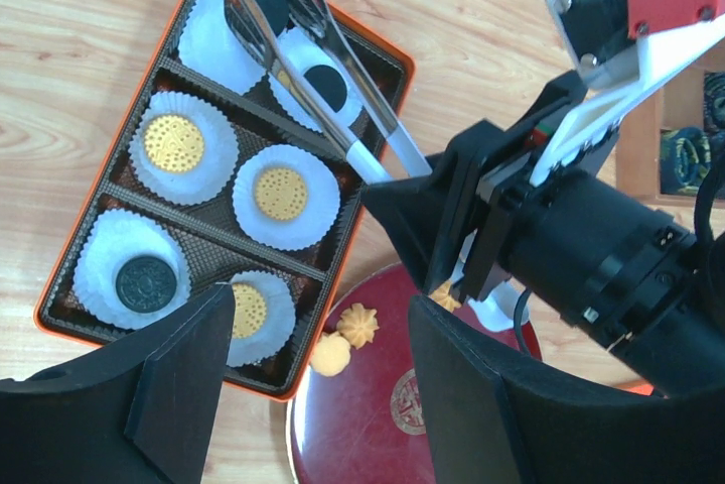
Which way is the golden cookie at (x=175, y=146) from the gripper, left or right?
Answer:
Left.
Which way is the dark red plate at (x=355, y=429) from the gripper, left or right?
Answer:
Right.
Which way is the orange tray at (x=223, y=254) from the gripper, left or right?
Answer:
Left.
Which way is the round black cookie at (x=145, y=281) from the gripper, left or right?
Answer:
Left.
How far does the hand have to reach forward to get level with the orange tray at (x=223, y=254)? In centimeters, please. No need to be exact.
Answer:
15 cm.
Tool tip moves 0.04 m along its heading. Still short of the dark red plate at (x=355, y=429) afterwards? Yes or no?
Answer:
Yes.
